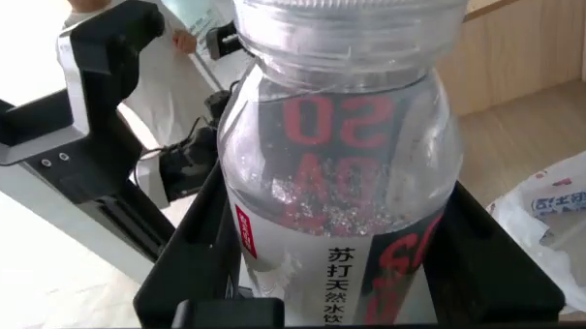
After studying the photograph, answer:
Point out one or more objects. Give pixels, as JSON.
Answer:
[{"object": "bottle", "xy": [345, 115]}]

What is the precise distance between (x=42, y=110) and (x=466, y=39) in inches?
28.56

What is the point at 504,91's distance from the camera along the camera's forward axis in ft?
2.333

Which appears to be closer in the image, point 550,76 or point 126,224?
point 126,224

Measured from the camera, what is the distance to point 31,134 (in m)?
0.282

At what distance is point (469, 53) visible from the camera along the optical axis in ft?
2.215

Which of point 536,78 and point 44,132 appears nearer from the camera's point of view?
point 44,132

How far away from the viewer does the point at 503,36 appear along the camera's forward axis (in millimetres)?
643

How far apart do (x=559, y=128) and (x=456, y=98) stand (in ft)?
0.694

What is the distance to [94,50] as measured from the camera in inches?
8.08

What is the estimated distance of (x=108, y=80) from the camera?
0.241 m

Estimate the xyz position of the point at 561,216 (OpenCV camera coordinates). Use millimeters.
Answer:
(421, 81, 488)

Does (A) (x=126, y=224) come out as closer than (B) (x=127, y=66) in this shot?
No

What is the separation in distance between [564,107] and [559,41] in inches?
5.82

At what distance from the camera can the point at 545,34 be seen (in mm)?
626

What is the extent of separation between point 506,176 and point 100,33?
28.62 inches

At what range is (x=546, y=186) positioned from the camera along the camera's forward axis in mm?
478

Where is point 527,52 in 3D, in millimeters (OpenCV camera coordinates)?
(493, -235, 652)
